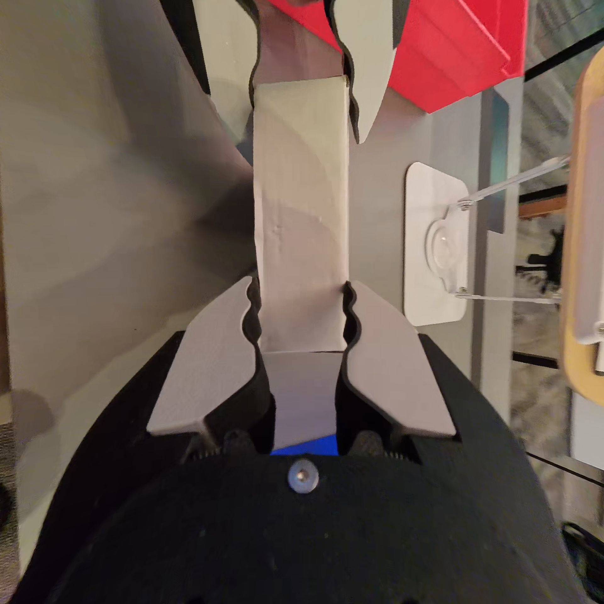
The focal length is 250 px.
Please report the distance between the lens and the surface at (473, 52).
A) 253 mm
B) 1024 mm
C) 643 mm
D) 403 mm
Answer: A)
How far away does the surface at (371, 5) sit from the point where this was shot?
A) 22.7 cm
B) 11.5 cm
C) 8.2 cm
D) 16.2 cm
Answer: B)
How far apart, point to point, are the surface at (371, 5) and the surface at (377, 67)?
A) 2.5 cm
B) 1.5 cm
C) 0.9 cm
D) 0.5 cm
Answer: A)
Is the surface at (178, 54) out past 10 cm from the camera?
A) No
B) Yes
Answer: B)
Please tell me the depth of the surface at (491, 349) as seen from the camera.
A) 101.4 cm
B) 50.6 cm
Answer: B)
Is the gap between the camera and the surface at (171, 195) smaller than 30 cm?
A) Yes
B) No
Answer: A)
